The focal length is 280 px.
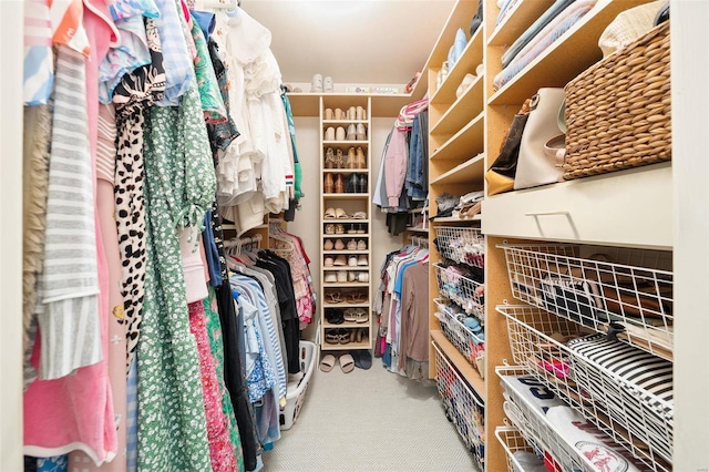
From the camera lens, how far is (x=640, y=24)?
51 cm

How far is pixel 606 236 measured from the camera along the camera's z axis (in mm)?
522

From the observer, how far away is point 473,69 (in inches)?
53.4

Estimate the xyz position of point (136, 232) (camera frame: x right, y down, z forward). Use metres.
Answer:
(-0.44, -0.01, 0.56)

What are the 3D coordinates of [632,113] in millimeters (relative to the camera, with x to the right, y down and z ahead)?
(457, -202, 456)

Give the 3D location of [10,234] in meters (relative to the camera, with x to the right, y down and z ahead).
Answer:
(-0.41, 0.00, 0.33)

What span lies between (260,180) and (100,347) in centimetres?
86

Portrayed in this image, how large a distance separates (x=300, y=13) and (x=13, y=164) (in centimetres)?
181

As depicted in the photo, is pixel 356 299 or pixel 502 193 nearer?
pixel 502 193

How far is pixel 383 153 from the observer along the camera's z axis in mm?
2201

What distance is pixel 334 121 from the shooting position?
7.19 ft

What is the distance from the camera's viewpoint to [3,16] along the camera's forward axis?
31cm

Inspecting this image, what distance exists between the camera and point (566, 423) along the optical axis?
692 mm

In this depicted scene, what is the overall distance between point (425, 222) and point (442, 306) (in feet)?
1.93

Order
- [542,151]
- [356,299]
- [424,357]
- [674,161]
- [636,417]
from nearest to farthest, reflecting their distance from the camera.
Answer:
[674,161]
[636,417]
[542,151]
[424,357]
[356,299]

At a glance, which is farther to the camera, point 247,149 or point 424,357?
point 424,357

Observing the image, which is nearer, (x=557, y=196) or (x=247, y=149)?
(x=557, y=196)

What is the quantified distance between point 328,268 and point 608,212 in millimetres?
1859

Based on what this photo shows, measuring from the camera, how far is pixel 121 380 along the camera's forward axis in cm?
52

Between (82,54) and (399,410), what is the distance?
1941 mm

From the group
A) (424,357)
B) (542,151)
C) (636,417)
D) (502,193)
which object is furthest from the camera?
(424,357)

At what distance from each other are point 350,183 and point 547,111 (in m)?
1.67

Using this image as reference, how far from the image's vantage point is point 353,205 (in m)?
2.46
